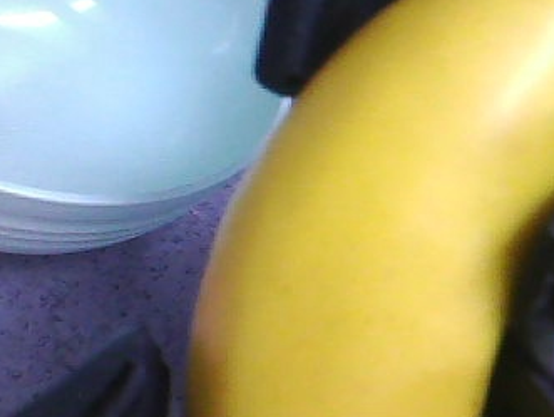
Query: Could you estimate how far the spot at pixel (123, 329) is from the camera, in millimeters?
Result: 354 mm.
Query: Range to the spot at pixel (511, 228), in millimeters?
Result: 94 mm.
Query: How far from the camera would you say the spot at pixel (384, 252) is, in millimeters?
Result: 93 mm.
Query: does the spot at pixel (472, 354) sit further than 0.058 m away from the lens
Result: Yes.
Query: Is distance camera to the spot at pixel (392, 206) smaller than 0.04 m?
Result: No.
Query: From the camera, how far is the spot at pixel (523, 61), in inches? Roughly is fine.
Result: 4 in.
